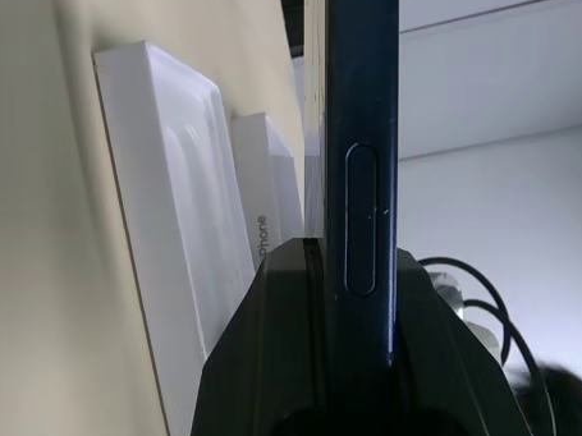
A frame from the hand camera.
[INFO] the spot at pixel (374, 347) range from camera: 2.4 in
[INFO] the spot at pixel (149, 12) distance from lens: 10.6 in
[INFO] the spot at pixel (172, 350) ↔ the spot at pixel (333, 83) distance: 6.8 in
